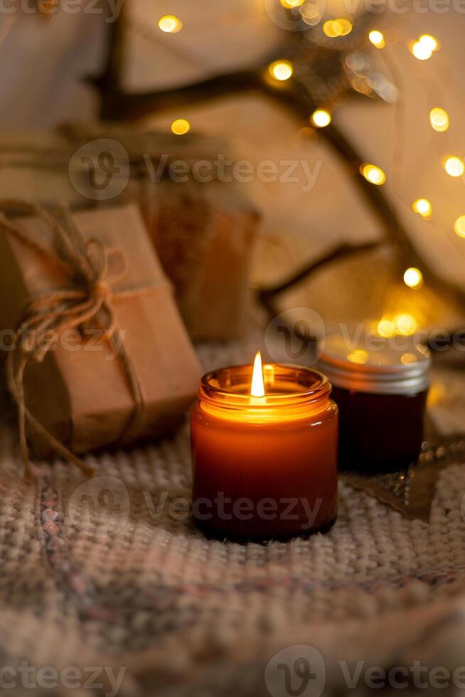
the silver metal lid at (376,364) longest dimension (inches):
2.5
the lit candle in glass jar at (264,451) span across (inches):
2.8
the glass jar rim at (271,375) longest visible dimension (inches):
2.6
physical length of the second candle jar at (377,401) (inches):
3.0
